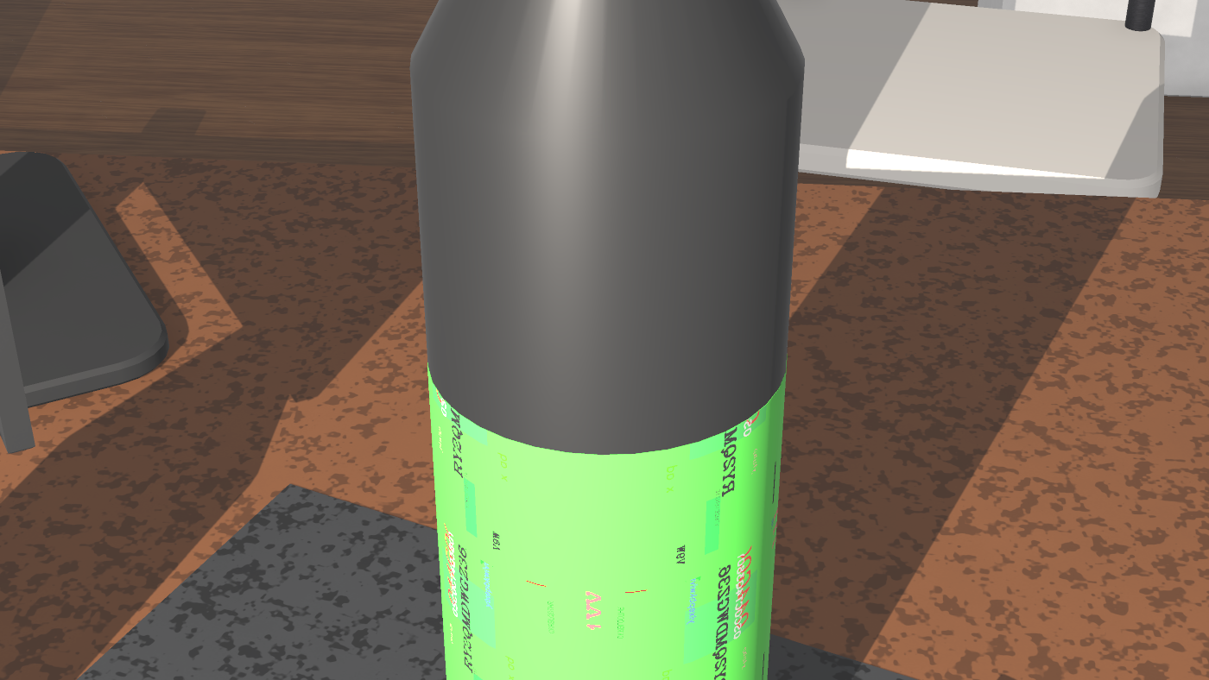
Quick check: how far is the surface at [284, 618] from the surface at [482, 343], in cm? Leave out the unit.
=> 22.7
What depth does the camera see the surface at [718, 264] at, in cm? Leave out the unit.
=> 38.9
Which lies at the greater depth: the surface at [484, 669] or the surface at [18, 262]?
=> surface at [18, 262]
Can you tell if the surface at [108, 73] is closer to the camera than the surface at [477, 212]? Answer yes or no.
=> no
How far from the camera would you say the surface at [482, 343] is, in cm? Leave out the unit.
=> 40.3
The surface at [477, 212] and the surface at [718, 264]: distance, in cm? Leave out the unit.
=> 5.3
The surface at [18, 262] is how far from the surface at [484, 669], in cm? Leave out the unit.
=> 41.3
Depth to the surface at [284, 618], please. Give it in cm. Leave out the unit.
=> 59.5
